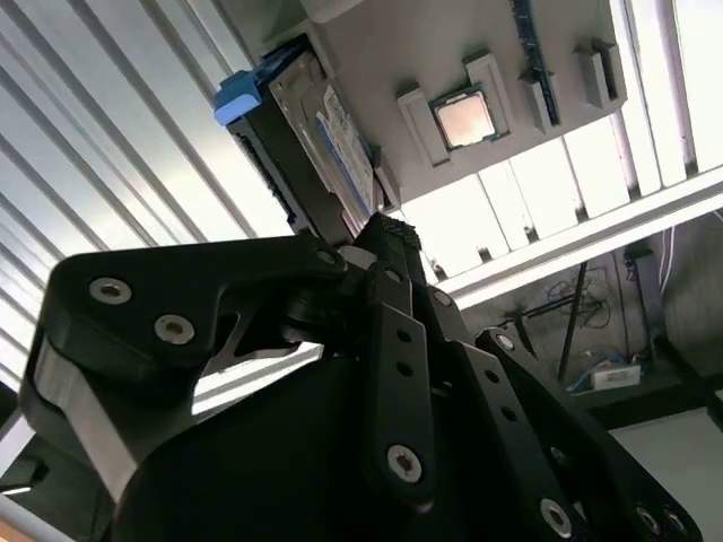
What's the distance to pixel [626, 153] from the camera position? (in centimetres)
32.5
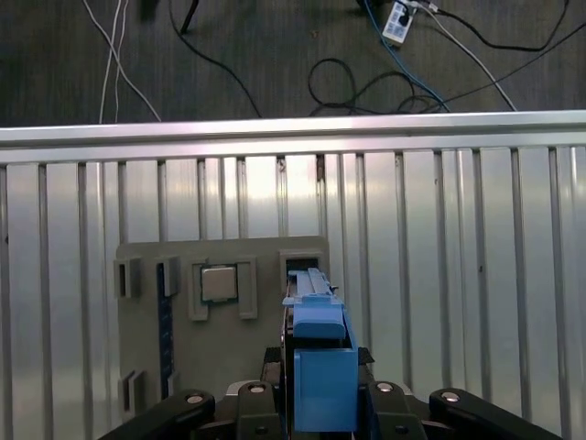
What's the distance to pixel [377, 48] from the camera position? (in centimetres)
122.7
